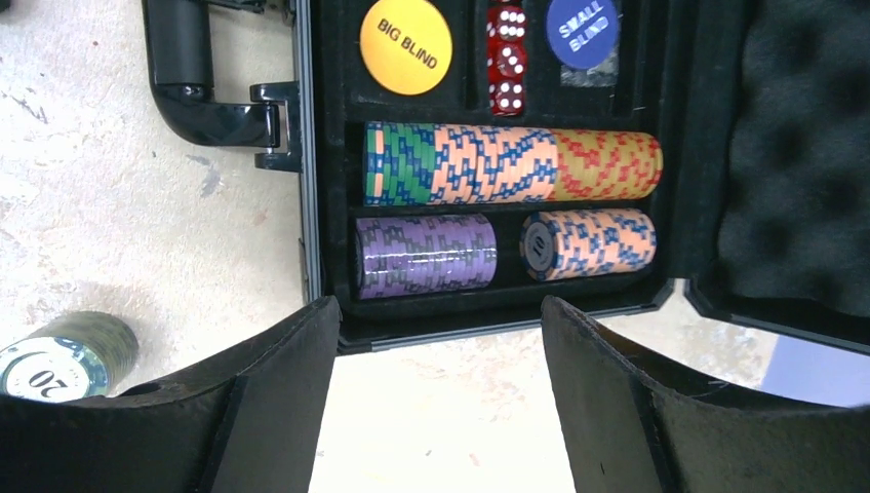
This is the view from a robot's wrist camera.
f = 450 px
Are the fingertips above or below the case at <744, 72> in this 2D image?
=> Below.
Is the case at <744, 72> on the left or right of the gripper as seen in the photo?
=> Right.
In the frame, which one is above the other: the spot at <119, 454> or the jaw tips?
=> The jaw tips.
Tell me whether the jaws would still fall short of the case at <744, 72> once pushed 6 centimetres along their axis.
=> Yes.
